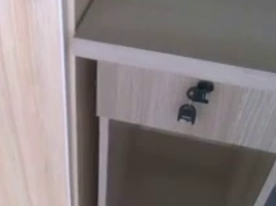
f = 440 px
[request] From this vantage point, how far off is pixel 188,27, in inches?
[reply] roughly 22 inches
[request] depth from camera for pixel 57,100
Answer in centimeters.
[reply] roughly 61 centimeters
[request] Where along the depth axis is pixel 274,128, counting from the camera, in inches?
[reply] roughly 23 inches
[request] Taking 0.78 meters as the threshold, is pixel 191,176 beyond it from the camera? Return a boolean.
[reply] true
